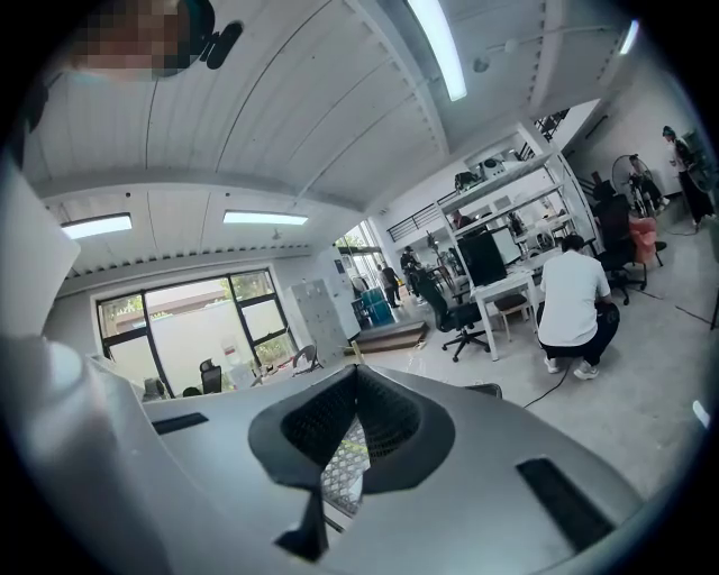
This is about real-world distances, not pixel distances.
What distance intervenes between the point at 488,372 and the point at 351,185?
3106mm

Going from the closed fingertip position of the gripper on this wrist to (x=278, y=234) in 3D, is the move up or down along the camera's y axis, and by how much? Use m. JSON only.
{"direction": "up", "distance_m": 0.837}

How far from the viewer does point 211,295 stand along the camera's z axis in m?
2.629

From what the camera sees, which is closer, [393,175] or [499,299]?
[499,299]

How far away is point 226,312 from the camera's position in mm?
2754

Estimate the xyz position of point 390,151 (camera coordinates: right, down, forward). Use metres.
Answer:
(0.427, -1.915, 2.041)

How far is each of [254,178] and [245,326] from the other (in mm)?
2635

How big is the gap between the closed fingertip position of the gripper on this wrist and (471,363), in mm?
2061

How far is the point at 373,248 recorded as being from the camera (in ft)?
20.796

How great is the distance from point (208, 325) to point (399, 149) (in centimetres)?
432.3

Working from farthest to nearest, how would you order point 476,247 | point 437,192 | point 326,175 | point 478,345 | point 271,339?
point 437,192
point 271,339
point 326,175
point 478,345
point 476,247

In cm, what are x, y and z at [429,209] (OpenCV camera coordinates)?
(290.4, -316.9, 649.9)

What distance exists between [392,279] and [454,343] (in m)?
3.716

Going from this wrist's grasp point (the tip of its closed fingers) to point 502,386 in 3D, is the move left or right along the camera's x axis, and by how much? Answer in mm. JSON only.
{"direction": "right", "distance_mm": 1193}

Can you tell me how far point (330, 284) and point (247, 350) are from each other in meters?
2.640

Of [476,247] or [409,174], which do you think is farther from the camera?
[409,174]

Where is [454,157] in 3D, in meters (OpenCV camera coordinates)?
(1.582, -2.144, 2.249)

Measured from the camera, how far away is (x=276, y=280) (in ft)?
11.586

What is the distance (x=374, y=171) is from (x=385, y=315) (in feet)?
11.008

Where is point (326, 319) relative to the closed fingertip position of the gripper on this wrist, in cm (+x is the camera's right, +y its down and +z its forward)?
(-73.2, 69.9, 348.7)

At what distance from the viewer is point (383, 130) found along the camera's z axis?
1.645 meters

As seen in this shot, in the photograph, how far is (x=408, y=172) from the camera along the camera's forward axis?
2.681m

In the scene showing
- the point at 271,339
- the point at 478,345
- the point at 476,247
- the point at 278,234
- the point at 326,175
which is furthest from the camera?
the point at 271,339

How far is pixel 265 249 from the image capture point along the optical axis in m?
3.367

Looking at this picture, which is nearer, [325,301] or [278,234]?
[278,234]

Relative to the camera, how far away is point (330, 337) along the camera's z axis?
3.514 metres

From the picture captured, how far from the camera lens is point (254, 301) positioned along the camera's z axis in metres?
3.197
